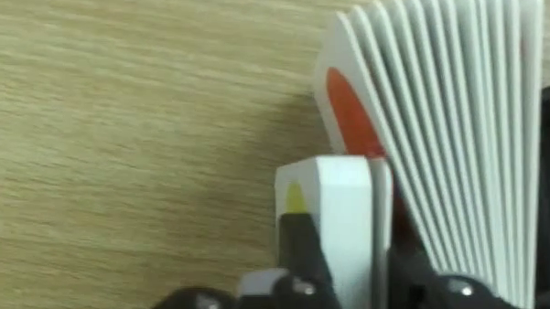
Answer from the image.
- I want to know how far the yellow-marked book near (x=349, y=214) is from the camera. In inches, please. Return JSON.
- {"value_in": 6.1}
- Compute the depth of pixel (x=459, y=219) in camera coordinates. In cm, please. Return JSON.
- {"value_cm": 15.1}
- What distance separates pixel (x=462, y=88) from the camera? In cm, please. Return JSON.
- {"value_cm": 15.3}
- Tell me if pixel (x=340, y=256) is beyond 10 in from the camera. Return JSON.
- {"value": false}
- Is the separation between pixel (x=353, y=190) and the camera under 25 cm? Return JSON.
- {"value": true}
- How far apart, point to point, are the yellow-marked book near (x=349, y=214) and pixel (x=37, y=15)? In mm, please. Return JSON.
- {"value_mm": 164}
